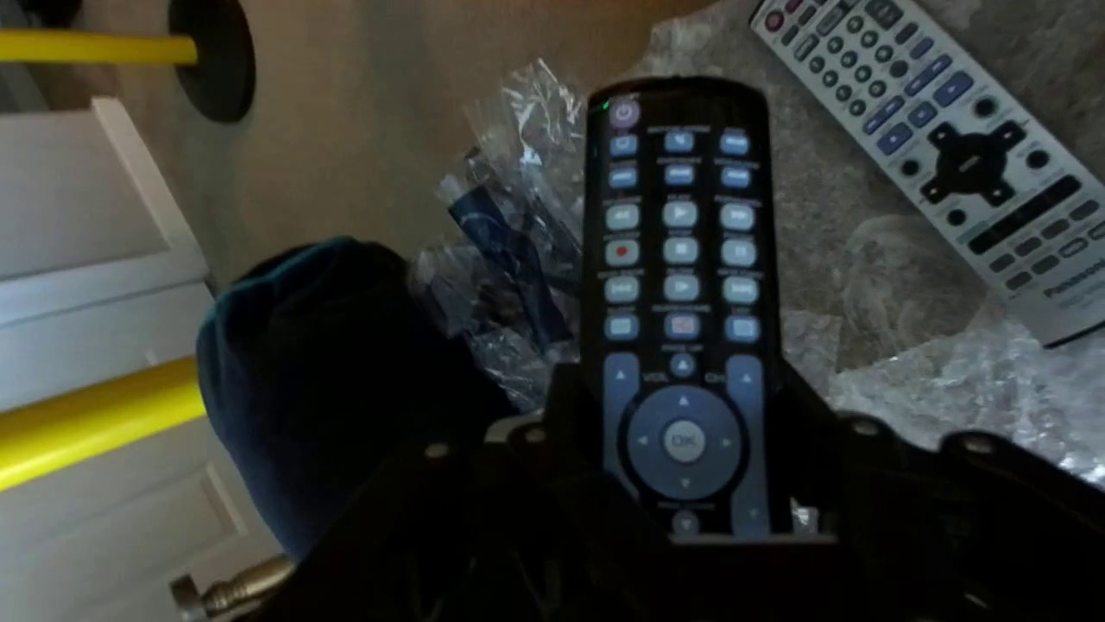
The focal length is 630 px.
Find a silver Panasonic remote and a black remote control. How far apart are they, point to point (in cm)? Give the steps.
Silver Panasonic remote: at (995, 182), depth ≈ 24.8 cm
Black remote control: at (680, 361), depth ≈ 14.2 cm
Gap across the image ≈ 15.6 cm
Depth gap = 24.8 - 14.2 = 10.6 cm
Total distance = sqrt(gap across the image^2 + depth gap^2) = sqrt(15.6^2 + 10.6^2) = 18.9 cm
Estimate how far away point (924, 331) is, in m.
0.30
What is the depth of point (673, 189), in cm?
15.1
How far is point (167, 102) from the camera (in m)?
1.71
